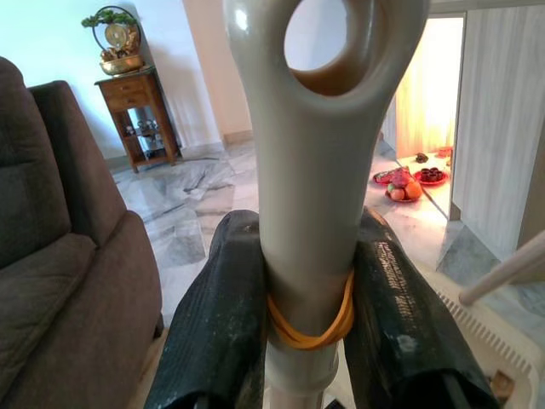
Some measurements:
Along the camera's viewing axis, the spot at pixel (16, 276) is 30.3 in out.
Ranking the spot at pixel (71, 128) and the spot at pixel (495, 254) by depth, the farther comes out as the spot at pixel (495, 254).
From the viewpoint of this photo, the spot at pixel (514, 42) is 35.9 in away.
